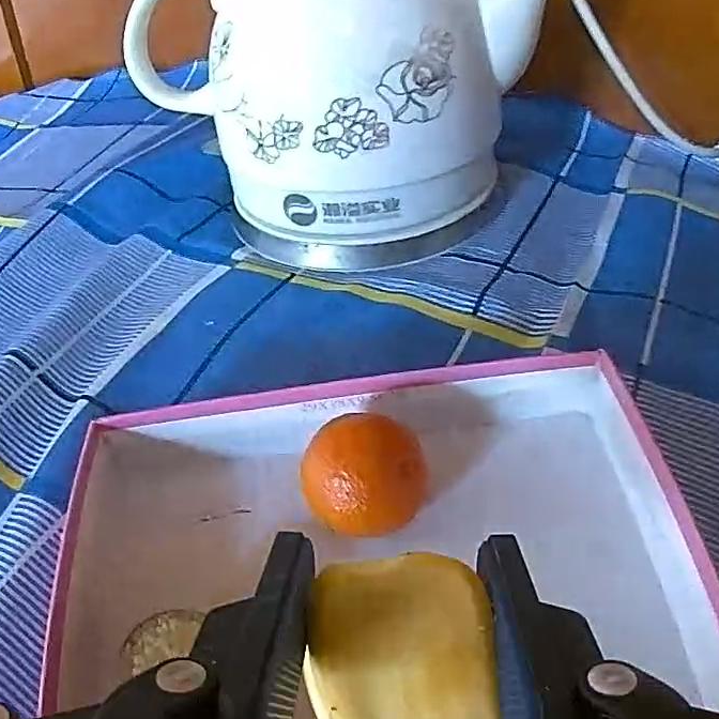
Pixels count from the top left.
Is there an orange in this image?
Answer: yes
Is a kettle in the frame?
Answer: yes
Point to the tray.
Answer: (676, 545)
